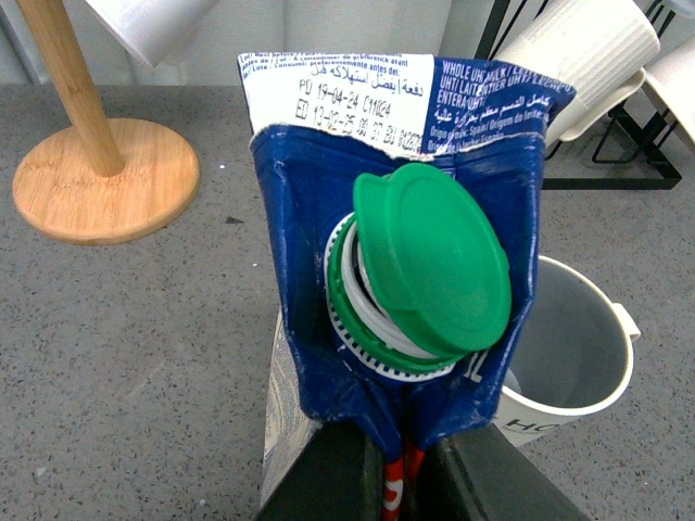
Between the surface at [413, 340] and the surface at [133, 456], the greater distance from the camera belongs to the surface at [133, 456].
From where the picture was taken, the surface at [153, 312] is about 27.5 cm away.
Comparing the surface at [155, 35] with the surface at [84, 193], the nearer to the camera is the surface at [155, 35].
The surface at [84, 193] and the surface at [133, 456] sit about 19.2 cm from each other.
The surface at [115, 268] and the surface at [155, 35] are 14.8 cm apart.
The depth of the surface at [133, 383] is 24.6 cm.
